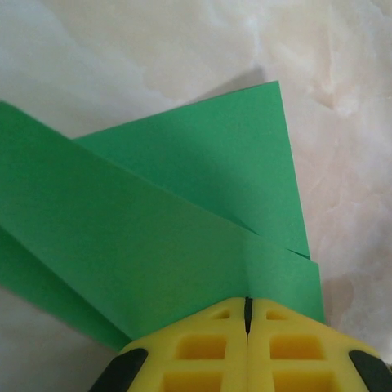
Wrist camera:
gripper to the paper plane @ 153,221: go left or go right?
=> It's left for the paper plane @ 153,221.
